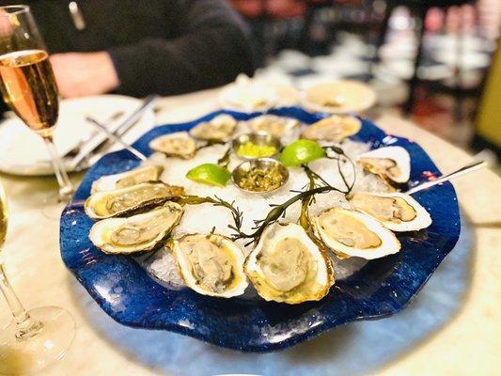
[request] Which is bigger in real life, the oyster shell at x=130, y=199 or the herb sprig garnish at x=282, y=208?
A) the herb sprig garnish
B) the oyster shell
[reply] A
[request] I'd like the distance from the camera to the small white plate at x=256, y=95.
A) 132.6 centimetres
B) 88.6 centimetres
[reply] B
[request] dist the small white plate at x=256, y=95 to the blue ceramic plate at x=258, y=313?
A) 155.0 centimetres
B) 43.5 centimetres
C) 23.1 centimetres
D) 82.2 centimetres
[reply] B
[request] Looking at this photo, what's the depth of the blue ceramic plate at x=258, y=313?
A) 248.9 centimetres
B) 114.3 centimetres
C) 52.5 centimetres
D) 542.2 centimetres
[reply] C
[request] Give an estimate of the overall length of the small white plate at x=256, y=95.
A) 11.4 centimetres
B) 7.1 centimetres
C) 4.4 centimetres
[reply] A
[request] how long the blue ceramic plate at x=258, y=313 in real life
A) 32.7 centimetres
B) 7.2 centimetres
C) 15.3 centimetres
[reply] A
